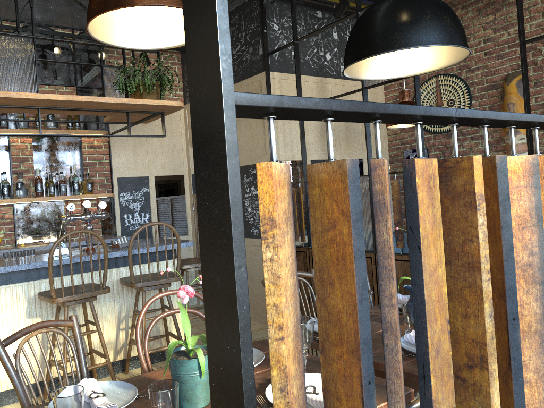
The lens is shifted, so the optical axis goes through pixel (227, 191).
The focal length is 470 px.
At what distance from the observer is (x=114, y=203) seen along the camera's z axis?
536 centimetres

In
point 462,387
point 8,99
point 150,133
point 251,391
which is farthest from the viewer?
point 150,133

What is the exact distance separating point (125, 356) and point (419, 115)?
144 inches

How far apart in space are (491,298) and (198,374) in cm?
100

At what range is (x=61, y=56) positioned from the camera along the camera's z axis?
5146 millimetres

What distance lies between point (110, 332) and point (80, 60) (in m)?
3.11

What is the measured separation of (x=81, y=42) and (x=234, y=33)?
1780mm

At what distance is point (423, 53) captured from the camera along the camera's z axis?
88.0 inches

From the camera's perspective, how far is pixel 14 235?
4805 millimetres

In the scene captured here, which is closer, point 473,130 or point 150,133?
point 473,130

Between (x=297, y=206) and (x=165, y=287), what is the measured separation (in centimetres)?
174

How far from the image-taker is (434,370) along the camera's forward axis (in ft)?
1.68

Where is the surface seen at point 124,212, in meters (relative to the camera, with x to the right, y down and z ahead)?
(-1.21, 0.24, 5.46)

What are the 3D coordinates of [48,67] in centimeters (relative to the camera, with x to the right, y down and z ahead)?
(-194, -134, 506)

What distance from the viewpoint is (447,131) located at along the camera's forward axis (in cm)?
489

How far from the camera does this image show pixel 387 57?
230 cm

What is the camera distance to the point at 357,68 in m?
2.26

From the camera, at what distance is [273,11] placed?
4.67 metres

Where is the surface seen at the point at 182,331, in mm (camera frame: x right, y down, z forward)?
(-388, 1212, 4059)

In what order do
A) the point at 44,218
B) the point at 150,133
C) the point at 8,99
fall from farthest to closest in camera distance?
1. the point at 150,133
2. the point at 44,218
3. the point at 8,99

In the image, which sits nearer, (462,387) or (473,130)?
(462,387)

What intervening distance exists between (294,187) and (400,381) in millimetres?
4270

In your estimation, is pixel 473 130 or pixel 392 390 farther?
pixel 473 130
